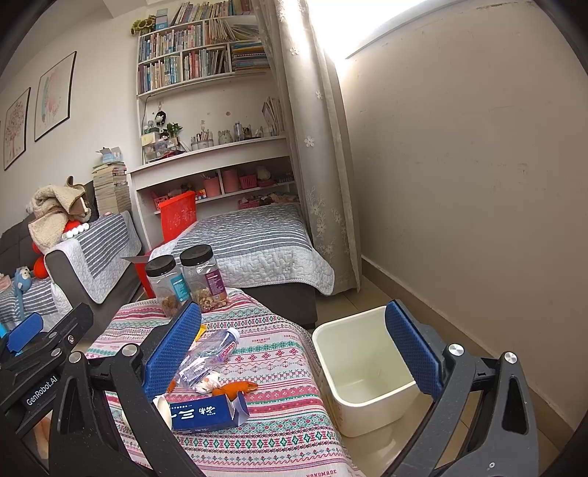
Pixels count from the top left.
distance from camera to pixel x=244, y=246 in millimetres? No need to be exact.
=> 688 millimeters
Need depth of pixel x=419, y=294 from the camera. Use millimetres. No need to be exact.
=> 749 millimeters
From where this photo was taken, how far away is pixel x=396, y=337 in millimetres? No need to be exact.
=> 94 millimeters
What depth does the camera see pixel x=203, y=361 at in millimetres? No need to be exact.
=> 365 millimeters
If I'm looking through this camera, how far away is pixel x=219, y=397 in millimetres? No need to be exact.
=> 288 millimeters
What's the distance between pixel x=244, y=246 and pixel x=219, y=397 in millimetres? No need to be exact.
=> 464 millimeters
Depth estimate for pixel x=121, y=233, please. Use millimetres. No need to be exact.
=> 1076 millimeters
